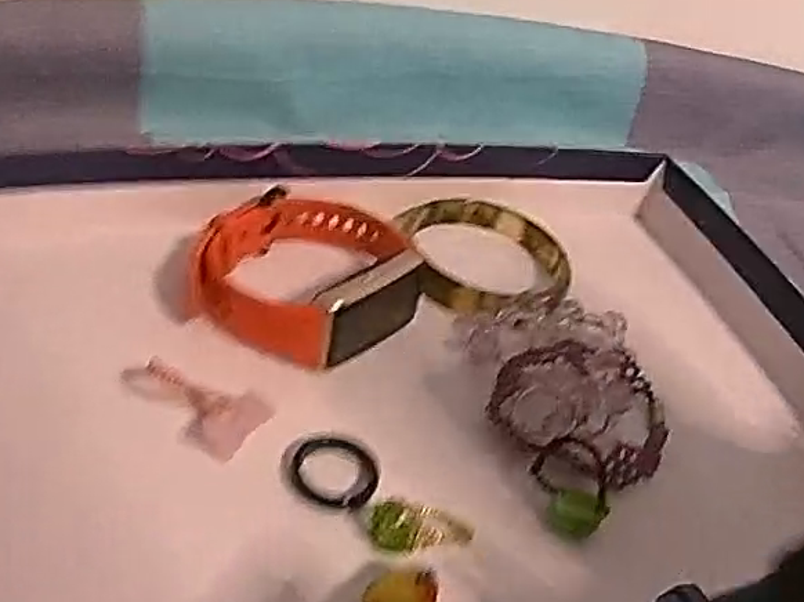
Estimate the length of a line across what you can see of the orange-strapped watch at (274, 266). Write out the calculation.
True span ≈ 6.8 cm
Endpoints: (196, 239), (412, 316)
Span in pixels = √((412 − 196)² + (316 − 239)²) = 229 px
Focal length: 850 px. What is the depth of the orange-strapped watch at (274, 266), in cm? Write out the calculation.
Distance = focal length × true span ÷ span in pixels = 850 × 6.8 ÷ 229 = 25.2 cm
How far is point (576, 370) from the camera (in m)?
0.242
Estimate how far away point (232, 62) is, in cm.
34.0
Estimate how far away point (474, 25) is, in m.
0.370
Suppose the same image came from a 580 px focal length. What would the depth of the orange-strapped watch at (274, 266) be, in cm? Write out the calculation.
Distance = focal length × true span ÷ span in pixels = 580 × 6.8 ÷ 229 = 17.2 cm
